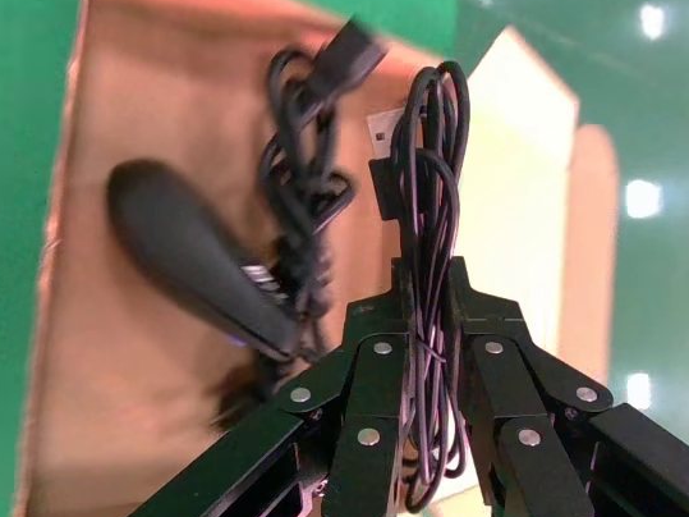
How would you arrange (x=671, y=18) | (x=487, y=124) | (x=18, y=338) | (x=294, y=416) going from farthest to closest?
(x=671, y=18), (x=487, y=124), (x=18, y=338), (x=294, y=416)

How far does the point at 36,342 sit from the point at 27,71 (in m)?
0.11

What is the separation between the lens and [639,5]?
458 millimetres

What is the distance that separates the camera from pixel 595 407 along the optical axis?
3.71 inches

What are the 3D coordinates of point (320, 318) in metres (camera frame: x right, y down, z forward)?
(-0.011, 0.029, 0.276)

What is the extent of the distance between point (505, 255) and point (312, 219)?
0.483 feet

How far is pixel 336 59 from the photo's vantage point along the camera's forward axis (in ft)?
0.83

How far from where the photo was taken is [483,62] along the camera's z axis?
34.2 cm

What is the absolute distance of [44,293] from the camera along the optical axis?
0.23 metres

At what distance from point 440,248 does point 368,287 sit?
16.3cm

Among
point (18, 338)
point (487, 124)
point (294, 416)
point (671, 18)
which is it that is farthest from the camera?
point (671, 18)

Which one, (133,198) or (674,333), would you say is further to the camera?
(674,333)

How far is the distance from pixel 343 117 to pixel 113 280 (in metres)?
0.14

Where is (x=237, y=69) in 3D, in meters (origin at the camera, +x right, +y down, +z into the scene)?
(-0.051, -0.090, 0.275)

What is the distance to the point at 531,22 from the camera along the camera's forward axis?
0.39m

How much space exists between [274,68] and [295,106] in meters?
0.02

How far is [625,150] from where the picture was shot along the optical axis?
437 mm

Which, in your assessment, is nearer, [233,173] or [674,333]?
[233,173]

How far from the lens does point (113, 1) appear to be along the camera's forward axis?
247mm

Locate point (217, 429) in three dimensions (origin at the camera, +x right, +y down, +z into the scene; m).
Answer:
(-0.058, 0.080, 0.265)

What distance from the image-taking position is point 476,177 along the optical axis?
1.111 feet

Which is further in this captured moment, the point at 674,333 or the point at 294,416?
the point at 674,333

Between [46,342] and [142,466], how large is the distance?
0.07 m
